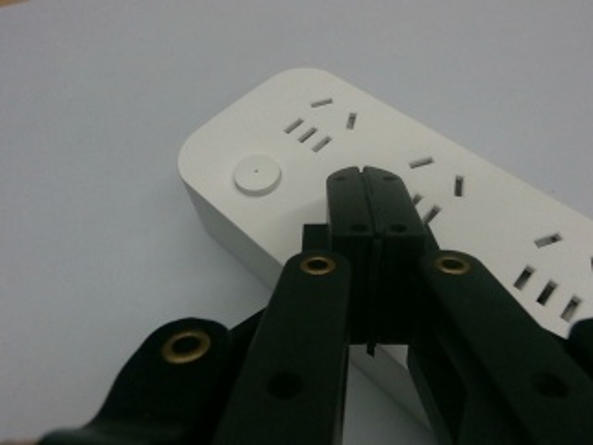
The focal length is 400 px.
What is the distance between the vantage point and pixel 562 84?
176 mm

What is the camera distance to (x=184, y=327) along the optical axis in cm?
6.7

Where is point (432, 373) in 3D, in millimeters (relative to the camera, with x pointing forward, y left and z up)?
(72, -25, -28)

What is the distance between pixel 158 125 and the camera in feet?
0.610

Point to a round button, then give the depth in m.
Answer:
(258, 171), 0.123 m

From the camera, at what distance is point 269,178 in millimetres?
121

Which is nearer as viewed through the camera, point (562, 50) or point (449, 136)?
point (449, 136)

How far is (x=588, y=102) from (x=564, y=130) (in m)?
0.023

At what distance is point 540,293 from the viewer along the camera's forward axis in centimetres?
9.5

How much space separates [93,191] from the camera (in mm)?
169

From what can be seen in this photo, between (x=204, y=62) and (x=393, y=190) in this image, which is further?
(x=204, y=62)

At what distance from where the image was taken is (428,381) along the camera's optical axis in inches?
2.89

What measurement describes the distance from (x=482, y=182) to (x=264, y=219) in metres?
0.065

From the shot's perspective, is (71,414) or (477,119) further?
(477,119)

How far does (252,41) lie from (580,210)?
0.570 ft

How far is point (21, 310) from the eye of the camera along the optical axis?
0.470 ft

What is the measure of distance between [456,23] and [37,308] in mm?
230

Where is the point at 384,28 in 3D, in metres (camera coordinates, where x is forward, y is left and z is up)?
(0.210, -0.047, 0.103)
